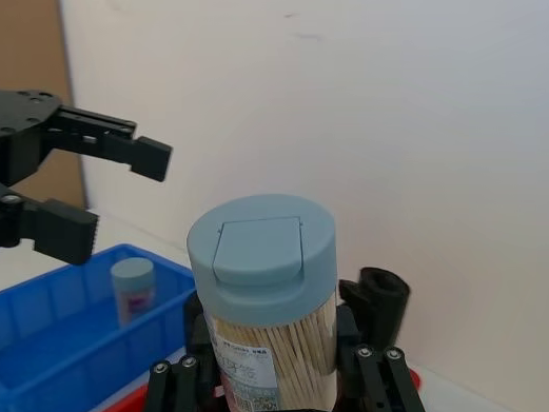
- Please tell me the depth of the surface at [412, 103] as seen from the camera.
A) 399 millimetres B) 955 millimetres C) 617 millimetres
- A
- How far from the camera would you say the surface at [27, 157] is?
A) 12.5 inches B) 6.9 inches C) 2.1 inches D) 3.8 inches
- B
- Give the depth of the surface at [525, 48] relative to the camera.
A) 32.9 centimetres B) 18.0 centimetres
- A
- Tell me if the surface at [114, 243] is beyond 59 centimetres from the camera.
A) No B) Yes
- B
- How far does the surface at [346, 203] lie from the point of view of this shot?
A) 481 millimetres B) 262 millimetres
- A
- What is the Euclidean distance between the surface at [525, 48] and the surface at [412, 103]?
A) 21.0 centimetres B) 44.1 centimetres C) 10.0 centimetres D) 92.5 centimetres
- C
